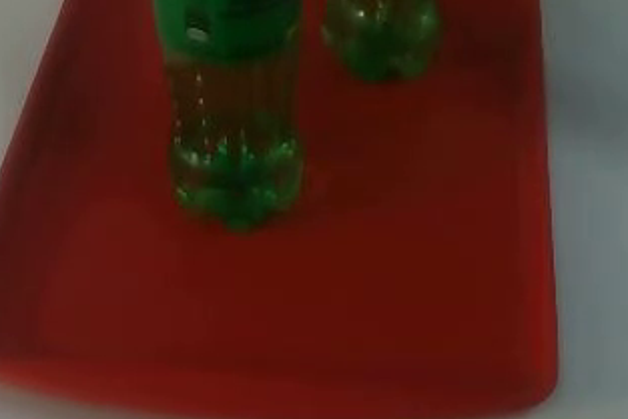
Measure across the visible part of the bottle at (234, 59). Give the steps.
True size ≈ 5.3 cm
Opposite edges: (165, 59), (295, 59)
Size in the image = 295 − 165 = 130 px
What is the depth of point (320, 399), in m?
0.475
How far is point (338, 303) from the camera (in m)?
0.539
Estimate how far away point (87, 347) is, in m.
0.517
